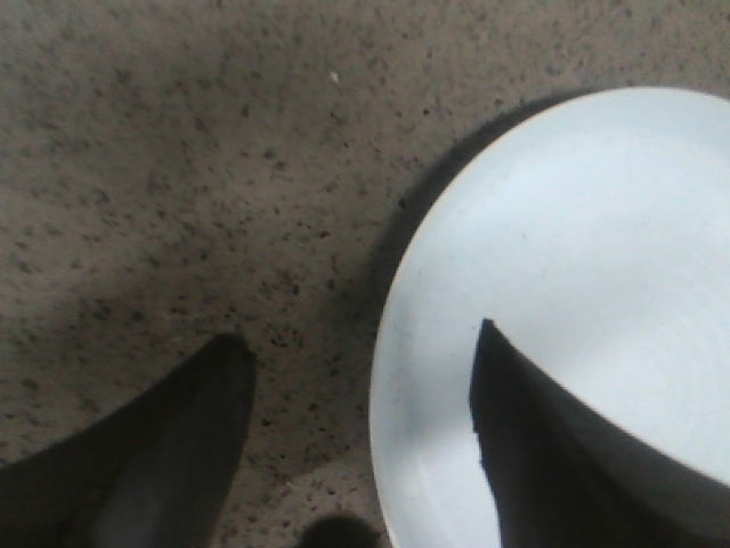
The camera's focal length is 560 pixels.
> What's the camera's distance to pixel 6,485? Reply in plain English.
Pixel 6,485 sits about 7 centimeters away.
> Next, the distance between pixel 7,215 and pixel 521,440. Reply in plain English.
Looks like 14 centimeters.
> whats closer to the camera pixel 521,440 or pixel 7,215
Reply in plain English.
Looks like pixel 521,440.
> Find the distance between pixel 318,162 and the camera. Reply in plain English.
Roughly 16 centimeters from the viewpoint.
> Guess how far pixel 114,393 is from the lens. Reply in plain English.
Depth: 15 centimeters.
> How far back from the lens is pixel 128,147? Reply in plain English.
Looks like 15 centimeters.
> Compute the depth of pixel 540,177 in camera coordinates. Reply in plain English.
That's 17 centimeters.
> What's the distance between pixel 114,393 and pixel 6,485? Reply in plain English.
8 centimeters or so.
